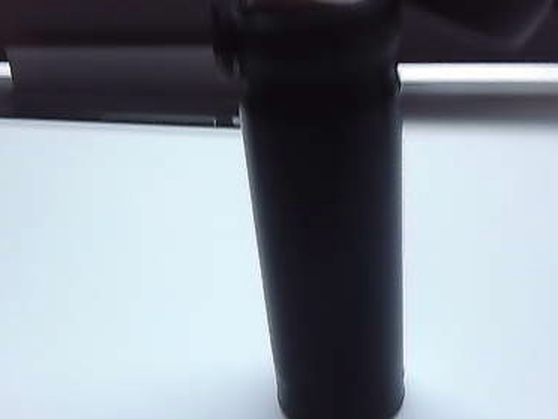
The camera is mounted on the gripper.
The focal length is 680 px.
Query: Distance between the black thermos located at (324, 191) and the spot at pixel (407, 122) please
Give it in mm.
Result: 414 millimetres
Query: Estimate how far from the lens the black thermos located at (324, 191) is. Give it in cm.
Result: 26 centimetres
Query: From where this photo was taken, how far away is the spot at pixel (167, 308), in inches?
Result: 17 inches
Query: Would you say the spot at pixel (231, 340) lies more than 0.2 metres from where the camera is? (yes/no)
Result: yes
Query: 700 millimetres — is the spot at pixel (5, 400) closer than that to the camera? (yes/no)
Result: yes
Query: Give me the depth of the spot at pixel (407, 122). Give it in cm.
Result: 66 centimetres
